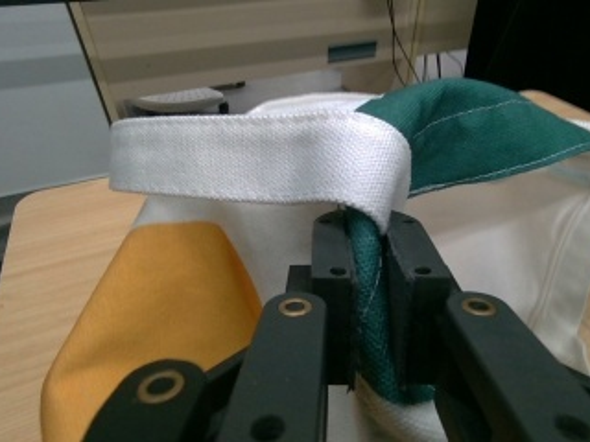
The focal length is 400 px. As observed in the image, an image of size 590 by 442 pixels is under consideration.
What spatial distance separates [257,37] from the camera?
1.382m

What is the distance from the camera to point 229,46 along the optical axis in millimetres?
1372

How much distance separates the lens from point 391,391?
0.283 feet

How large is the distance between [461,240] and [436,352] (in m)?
0.184

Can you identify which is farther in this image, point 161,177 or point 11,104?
point 11,104

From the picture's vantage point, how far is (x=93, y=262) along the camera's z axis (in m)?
0.381

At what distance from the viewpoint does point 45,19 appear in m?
1.129

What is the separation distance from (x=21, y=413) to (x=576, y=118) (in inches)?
29.64

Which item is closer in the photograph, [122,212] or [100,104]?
[122,212]

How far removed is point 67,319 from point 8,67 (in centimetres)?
115.6

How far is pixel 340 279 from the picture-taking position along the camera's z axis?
7.7 cm

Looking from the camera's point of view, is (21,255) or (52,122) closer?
(21,255)

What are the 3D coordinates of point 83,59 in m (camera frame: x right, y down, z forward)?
(-0.623, -0.478, 1.216)

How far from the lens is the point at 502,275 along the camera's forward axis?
0.809 feet

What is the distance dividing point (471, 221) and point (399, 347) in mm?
190

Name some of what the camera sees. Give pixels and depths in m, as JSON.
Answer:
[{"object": "white strap", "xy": [253, 164], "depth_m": 0.110}]

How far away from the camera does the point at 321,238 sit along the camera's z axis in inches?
3.67

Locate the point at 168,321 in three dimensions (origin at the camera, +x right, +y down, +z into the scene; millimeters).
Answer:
(-52, 41, 168)
